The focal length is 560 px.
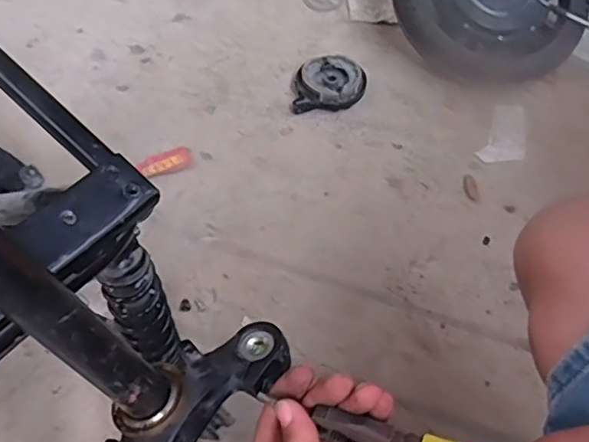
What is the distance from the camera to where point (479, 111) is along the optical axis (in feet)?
3.517

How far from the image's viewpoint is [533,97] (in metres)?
1.101

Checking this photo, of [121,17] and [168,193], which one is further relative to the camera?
[121,17]

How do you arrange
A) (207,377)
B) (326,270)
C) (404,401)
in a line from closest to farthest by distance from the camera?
1. (207,377)
2. (404,401)
3. (326,270)

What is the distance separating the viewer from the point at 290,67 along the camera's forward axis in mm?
1138

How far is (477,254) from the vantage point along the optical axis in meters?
0.871

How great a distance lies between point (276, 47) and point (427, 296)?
647mm

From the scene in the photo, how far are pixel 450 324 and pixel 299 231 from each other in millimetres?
273

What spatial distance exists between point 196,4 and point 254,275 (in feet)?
2.387

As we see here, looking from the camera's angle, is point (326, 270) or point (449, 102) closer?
point (326, 270)

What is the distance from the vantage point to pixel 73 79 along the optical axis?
1142mm

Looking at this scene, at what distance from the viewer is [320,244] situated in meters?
0.885

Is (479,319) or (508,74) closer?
(479,319)

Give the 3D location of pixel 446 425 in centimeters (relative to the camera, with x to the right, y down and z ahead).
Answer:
(20.2, 27.1, 72.9)

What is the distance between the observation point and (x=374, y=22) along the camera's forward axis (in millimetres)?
1246

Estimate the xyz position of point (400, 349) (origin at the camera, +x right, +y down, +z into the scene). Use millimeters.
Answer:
(152, 182, 783)

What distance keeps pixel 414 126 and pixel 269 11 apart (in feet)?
1.522

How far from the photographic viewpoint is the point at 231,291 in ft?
2.766

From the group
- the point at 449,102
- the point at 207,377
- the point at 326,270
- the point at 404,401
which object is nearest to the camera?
the point at 207,377

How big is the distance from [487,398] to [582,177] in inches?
22.02

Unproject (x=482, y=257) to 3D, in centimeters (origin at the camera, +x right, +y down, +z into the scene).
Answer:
(29.9, 5.9, 86.7)

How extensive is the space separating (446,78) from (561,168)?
28.9cm

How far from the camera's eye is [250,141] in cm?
101.7
